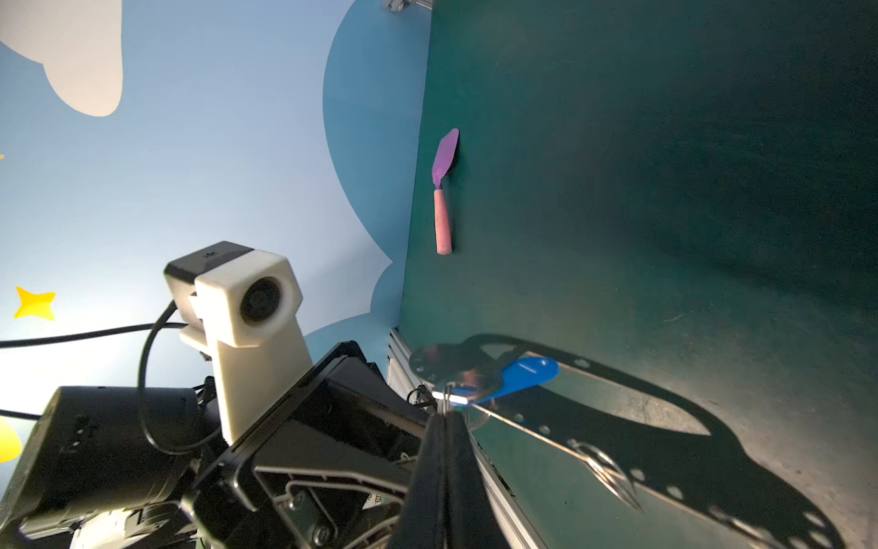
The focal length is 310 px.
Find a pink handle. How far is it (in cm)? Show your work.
Pixel: (443, 231)
Edge pixels: (439, 189), (444, 254)
Apparent size = √((444 - 439)² + (254 - 189)²) = 65 px
Physical size ≈ 10.4 cm
Depth = focal length · physical size / apparent size = 310 · 10.4 / 65 = 49.6 cm
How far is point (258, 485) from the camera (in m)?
0.127
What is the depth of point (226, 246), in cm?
14.1
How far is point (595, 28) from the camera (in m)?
0.291
